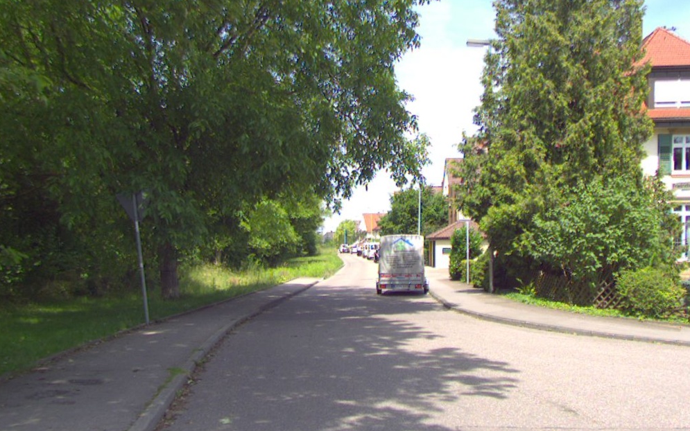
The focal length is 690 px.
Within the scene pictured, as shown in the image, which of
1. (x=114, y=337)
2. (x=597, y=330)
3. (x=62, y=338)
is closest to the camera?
(x=62, y=338)

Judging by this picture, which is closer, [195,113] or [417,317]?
[195,113]

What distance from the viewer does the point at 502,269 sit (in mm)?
23727

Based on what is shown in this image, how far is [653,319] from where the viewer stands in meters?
15.5

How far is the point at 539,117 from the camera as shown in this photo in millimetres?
20671

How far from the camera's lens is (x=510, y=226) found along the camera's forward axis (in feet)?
67.5

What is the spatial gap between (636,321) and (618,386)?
23.6 ft

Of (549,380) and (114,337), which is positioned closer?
(549,380)

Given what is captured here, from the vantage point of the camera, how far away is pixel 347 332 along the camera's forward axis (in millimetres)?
13496

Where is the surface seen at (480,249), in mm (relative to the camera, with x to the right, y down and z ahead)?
(6207, 1535, 32357)

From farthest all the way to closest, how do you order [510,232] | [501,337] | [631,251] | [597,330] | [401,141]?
[510,232] > [401,141] > [631,251] > [597,330] > [501,337]

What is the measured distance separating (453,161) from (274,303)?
730cm

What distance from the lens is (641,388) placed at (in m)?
8.53

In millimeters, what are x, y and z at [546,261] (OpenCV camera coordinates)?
(5742, 1301, 20072)

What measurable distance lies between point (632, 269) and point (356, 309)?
22.1ft

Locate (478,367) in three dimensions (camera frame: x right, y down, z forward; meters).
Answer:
(1.84, 2.04, 9.60)

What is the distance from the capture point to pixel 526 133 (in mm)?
19946

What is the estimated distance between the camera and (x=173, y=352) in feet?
31.8

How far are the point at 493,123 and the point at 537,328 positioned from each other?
908 centimetres

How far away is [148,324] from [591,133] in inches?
534

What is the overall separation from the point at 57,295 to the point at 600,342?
50.9 ft

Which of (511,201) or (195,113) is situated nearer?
(195,113)

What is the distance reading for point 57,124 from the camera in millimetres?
14403
